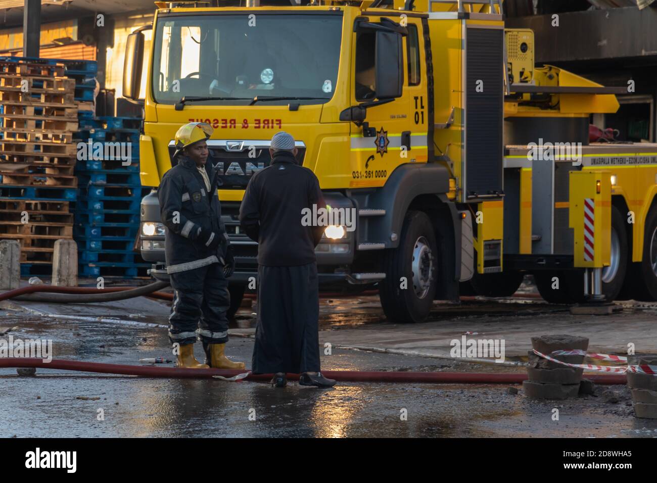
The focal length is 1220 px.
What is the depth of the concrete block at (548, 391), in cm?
814.1
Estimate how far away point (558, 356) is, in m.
8.15
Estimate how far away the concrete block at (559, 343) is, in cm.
818.8
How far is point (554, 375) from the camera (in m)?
8.13
